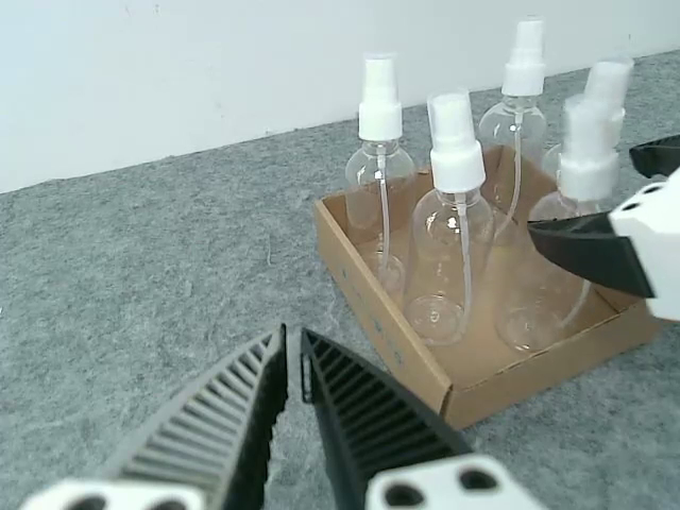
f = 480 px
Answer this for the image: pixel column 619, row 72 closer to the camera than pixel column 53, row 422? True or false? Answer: true
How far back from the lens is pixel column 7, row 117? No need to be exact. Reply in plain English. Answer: 40 cm, roughly.
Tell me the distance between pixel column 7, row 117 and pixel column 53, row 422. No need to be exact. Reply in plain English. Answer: 28 cm
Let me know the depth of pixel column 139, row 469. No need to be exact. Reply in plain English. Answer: Its depth is about 8 cm.
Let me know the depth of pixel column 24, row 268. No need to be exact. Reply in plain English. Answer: 33 cm from the camera.
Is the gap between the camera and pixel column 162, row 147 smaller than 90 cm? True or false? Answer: true
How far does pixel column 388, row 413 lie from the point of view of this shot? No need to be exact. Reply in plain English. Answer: Pixel column 388, row 413 sits about 9 cm away.
